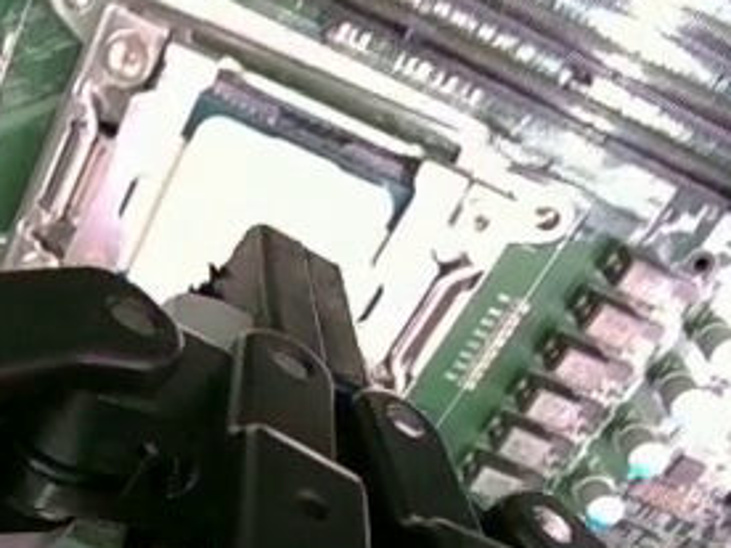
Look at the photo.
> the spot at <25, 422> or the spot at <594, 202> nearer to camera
The spot at <25, 422>.
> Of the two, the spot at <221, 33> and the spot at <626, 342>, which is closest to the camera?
The spot at <221, 33>.
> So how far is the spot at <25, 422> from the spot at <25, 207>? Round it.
About 0.10 m.
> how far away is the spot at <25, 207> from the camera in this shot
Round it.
About 0.19 m.
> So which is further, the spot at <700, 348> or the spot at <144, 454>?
The spot at <700, 348>.
